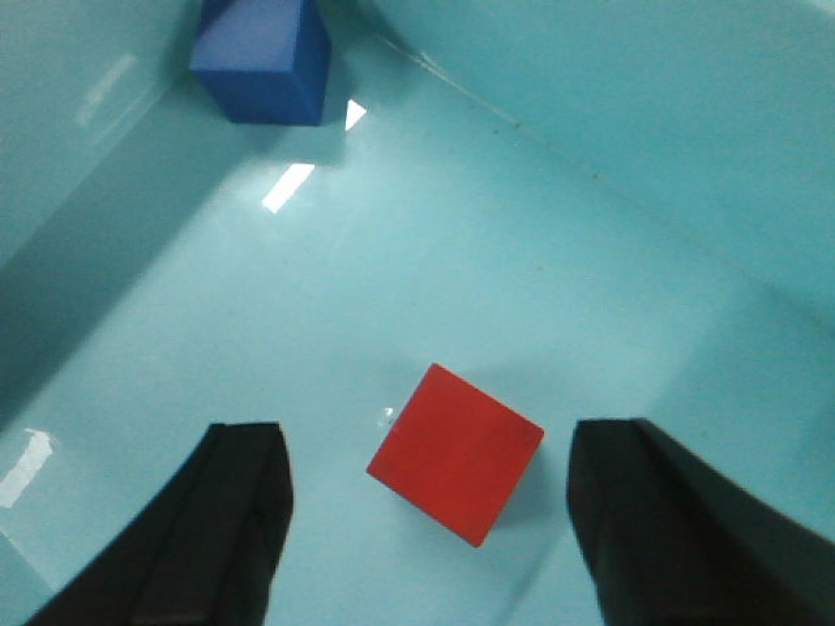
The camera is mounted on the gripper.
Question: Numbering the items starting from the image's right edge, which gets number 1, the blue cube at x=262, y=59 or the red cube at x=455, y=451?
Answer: the red cube

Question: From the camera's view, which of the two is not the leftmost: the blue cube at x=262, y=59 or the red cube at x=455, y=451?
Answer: the red cube

